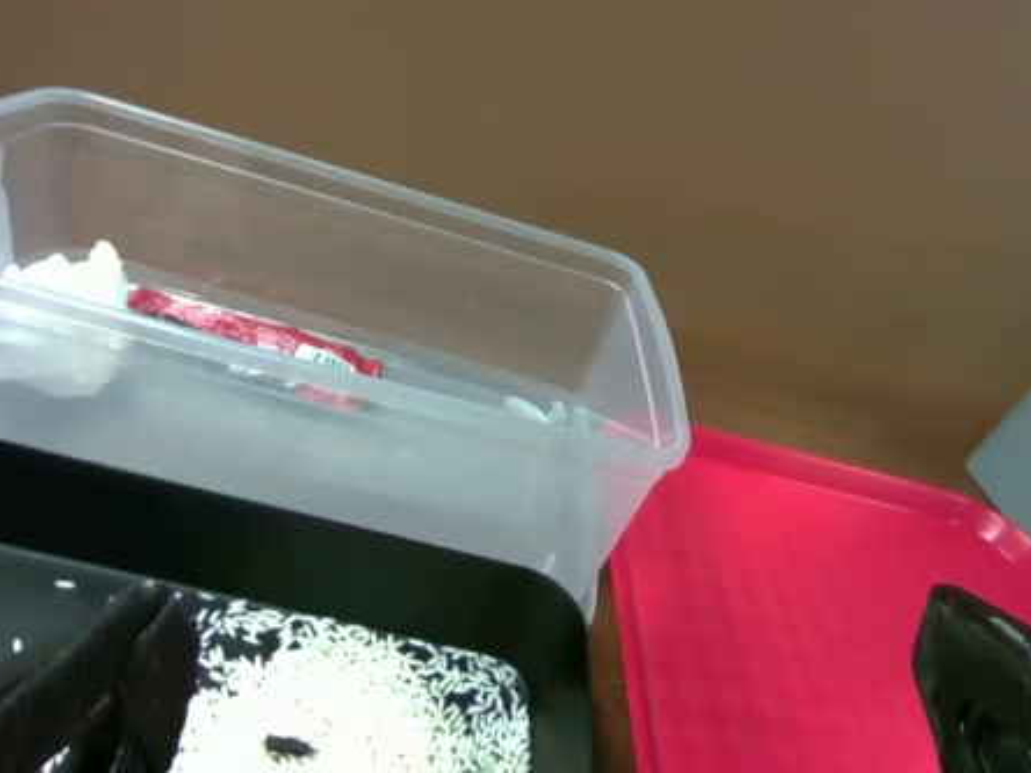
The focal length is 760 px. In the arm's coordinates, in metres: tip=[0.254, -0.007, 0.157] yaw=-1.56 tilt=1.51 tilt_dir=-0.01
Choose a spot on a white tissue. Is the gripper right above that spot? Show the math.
White tissue: at (40, 351)
Spot straight below the gripper: below the picture
Offset right in the picture: about -0.144 m
Offset up in the picture: about 0.143 m
Picture right, in the arm's axes = (cos(yaw), sin(yaw)) = (cos(-1.56), sin(-1.56)) = (0.011, -1.000)
Picture up, in the arm's axes = (-sin(yaw), cos(yaw)) = (1.000, 0.011)
Move = offset right * picture right + offset up * picture up = -0.144 * (0.011, -1.000) + 0.143 * (1.000, 0.011) = (0.141, 0.146) m
New position = tip + move = (0.254, -0.007) + (0.141, 0.146) = (0.395, 0.139) m
Length of the move = sqrt(0.141^2 + 0.146^2) = 0.203 m
Lined up (within 0.02 m)? 0.203 >= 0.02, so no
